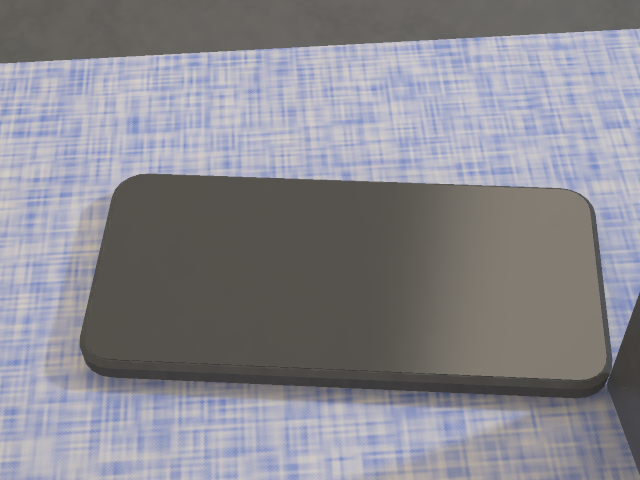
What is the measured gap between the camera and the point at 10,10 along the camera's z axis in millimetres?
1388

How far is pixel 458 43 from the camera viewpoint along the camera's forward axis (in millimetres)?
413

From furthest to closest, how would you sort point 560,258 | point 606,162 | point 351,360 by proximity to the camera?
point 606,162 → point 560,258 → point 351,360

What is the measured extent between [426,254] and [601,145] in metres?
0.08

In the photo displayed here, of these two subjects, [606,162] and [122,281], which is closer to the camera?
[122,281]

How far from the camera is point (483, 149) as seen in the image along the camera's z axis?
380 mm

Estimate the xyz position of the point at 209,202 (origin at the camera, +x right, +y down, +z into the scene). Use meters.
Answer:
(-0.035, -0.012, 0.357)

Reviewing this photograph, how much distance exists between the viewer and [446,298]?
33.2cm

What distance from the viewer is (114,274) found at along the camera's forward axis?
13.38 inches

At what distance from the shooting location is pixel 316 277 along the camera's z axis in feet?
1.11

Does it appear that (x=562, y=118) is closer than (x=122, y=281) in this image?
No

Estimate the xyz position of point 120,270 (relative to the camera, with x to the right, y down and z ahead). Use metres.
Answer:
(-0.060, 0.009, 0.341)

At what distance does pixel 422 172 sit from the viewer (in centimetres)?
37.4

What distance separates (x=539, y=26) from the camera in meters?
1.35

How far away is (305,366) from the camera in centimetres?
31.9

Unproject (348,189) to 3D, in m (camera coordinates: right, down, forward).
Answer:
(0.009, -0.016, 0.359)

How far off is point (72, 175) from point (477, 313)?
14.4 cm

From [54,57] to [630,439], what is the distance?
1.13 m

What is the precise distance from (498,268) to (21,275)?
0.15m

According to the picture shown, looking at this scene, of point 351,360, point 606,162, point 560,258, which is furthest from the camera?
point 606,162

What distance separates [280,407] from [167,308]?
0.148 ft

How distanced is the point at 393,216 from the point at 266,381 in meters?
0.07
